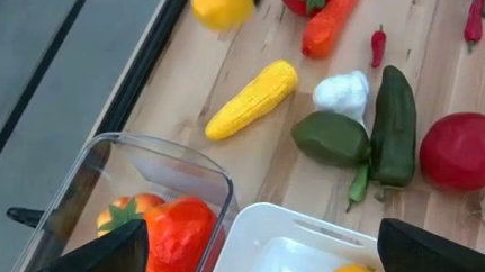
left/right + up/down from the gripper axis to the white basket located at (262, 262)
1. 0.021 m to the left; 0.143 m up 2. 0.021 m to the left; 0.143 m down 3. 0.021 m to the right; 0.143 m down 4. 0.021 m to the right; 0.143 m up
3

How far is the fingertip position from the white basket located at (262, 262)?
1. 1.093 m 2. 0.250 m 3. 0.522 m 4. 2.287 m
2

